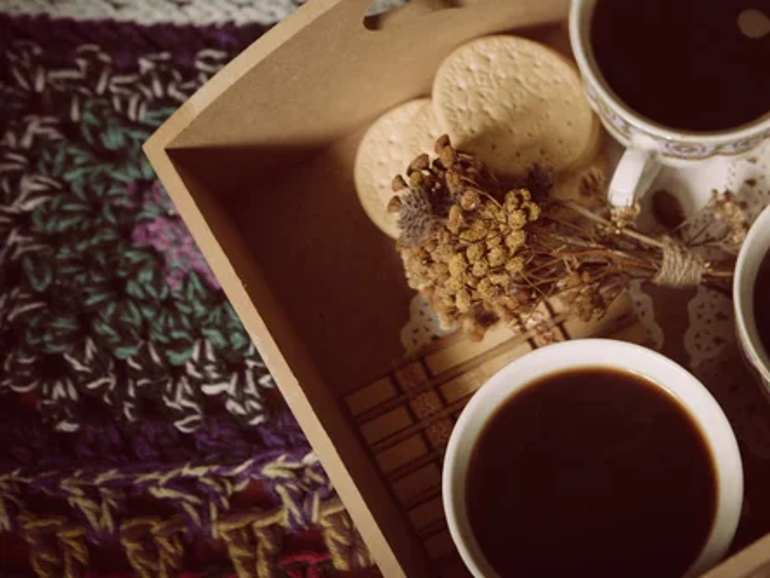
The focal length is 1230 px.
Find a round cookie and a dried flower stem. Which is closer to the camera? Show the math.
Round cookie: at (514, 105), depth ~ 44.8 cm
Dried flower stem: at (533, 245), depth ~ 39.9 cm
Comparison: 39.9 < 44.8
Closer to the camera: dried flower stem
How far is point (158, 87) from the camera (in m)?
0.481
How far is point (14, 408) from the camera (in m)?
0.469
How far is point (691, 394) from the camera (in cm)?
39.7
